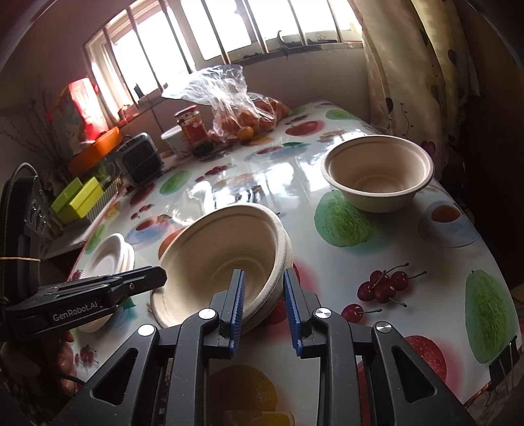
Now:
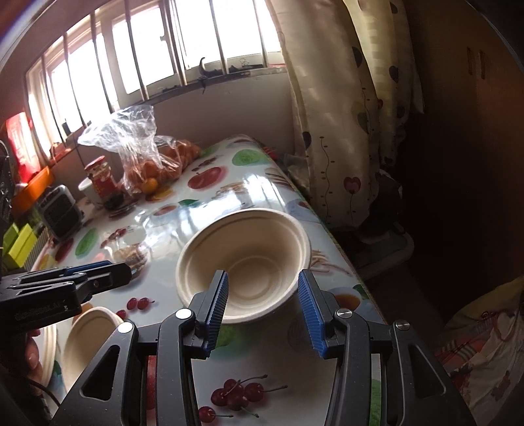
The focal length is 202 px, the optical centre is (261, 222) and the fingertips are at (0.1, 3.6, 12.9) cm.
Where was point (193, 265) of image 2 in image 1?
[333, 168]
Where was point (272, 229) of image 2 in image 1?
[392, 151]
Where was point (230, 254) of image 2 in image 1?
[356, 170]
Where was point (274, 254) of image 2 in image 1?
[393, 173]
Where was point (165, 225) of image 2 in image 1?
[274, 159]
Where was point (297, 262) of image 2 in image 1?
[419, 173]
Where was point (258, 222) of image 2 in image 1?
[379, 147]
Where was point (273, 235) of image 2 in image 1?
[392, 157]
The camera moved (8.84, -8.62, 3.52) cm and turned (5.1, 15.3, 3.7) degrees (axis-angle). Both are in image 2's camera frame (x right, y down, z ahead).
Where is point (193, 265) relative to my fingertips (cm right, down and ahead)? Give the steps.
Match in image 1: (333, 168)
Lens distortion: too large to triangulate
Estimated depth ≈ 19.8 cm
Right of the camera ≈ -7.0 cm
Down from the camera ≈ 4.5 cm
Offset = (right, down, depth) − fingertips = (-7.0, 4.5, 19.8) − (0.1, 3.6, 12.9) = (-7.1, 0.9, 6.9) cm
Between the fingers? no
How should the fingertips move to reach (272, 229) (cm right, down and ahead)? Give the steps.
Match in image 1: (392, 151)
Lens distortion: too large to triangulate
Estimated depth ≈ 21.3 cm
Right of the camera = (x − centre x) × depth / focal length = (272 − 261) × 21.3 / 202 = 1.2 cm
Down from the camera = (y − centre y) × depth / focal length = (229 − 222) × 21.3 / 202 = 0.7 cm
Offset = (right, down, depth) − fingertips = (1.2, 0.7, 21.3) − (0.1, 3.6, 12.9) = (1.1, -2.9, 8.4) cm
Between the fingers? no
